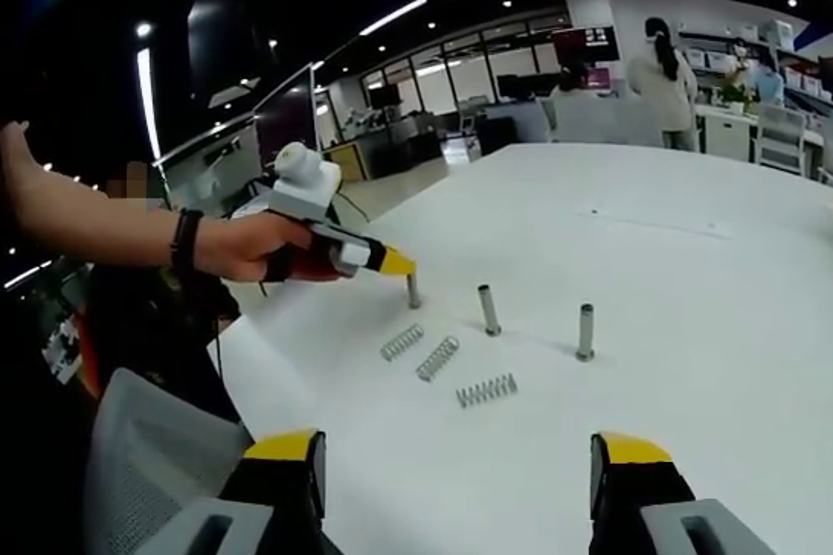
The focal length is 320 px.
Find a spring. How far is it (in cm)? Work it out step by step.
Position in the image: (502, 386)
Edges: (458, 400), (515, 381)
Apparent size = √((515 - 458)² + (400 - 381)²) = 60 px
Physical size ≈ 5.3 cm
Depth = focal length · physical size / apparent size = 320 · 5.3 / 60 = 28.3 cm
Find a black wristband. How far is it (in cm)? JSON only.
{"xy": [183, 246], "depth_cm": 23.3}
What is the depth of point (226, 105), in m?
3.890
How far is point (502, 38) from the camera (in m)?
4.287
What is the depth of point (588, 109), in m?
1.071
